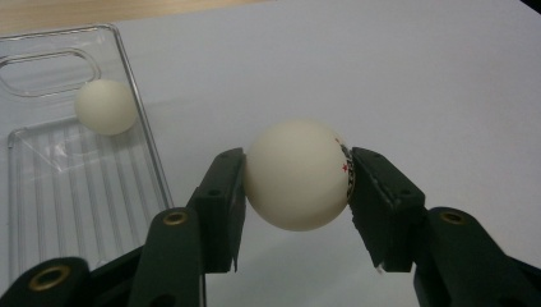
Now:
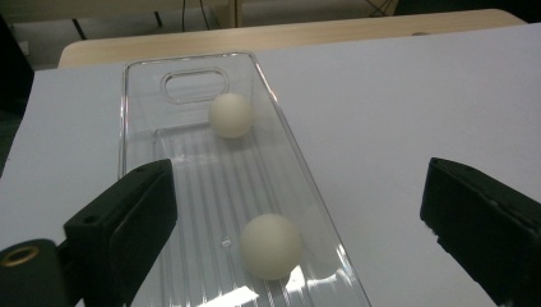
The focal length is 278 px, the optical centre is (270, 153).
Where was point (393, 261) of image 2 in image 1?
[299, 260]
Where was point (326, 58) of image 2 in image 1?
[239, 23]
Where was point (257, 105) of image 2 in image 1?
[151, 88]
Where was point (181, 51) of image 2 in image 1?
[61, 20]
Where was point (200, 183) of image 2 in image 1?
[74, 195]
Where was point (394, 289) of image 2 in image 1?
[299, 292]
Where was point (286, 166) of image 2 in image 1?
[183, 162]
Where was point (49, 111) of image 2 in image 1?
out of view
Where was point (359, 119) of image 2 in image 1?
[273, 96]
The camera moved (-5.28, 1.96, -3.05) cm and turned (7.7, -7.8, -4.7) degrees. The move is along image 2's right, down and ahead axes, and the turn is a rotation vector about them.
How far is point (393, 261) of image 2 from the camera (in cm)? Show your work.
In image 1: (299, 260)
Lens distortion: small
With the camera's turn undone = (299, 260) rotated by (-7.7, 7.8, 4.7) degrees = (330, 313)
Disparity in x = 330 - 393 = -63 px
Pixels from centre = 330 - 270 = 60 px
Depth = (focal length * move right - pixels from centre * move ahead) / disparity = (278 * (-5.28) - 60 * (-3.05)) / (-63) = (-1467.84 - (-183)) / (-63) = -1284.84 / (-63) = 20.4 cm
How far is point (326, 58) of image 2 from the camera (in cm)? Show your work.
In image 1: (239, 23)
Lens distortion: small
With the camera's turn undone = (239, 23) rotated by (-7.7, 7.8, 4.7) degrees = (286, 66)
Disparity in x = 286 - 326 = -40 px
Pixels from centre = 286 - 270 = 16 px
Depth = (focal length * move right - pixels from centre * move ahead) / disparity = (278 * (-5.28) - 16 * (-3.05)) / (-40) = (-1467.84 - (-48.8)) / (-40) = -1419.04 / (-40) = 35.5 cm
